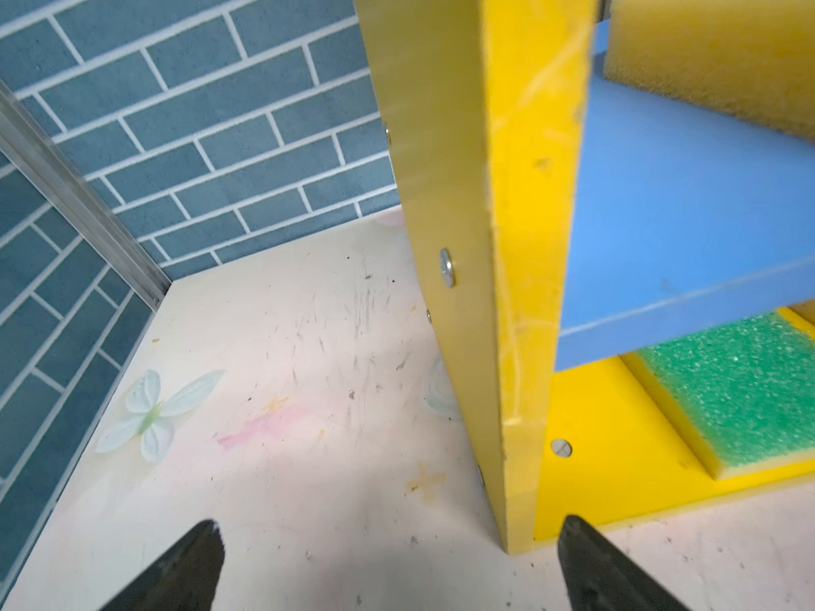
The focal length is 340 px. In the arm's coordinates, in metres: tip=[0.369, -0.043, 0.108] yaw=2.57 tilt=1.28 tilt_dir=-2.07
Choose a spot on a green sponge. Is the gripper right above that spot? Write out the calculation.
Green sponge: pixel (764, 401)
Where the gripper would land: (434, 609)
Offset right in the image ≈ 0.160 m
Offset up in the image ≈ 0.055 m
Image right, in the arm's axes = (cos(yaw), sin(yaw)) = (cos(2.57), sin(2.57)) = (-0.841, 0.541)
Image up, in the arm's axes = (-sin(yaw), cos(yaw)) = (-0.541, -0.841)
Move = offset right × image right + offset up × image up = 0.160 × (-0.841, 0.541) + 0.055 × (-0.541, -0.841) = (-0.164, 0.040) m
New position = tip + move = (0.369, -0.043) + (-0.164, 0.040) = (0.205, -0.003) m
Distance to move = √((-0.164)² + 0.040²) = 0.169 m
Lined up (within 0.02 m)? 0.169 ≥ 0.02, so no
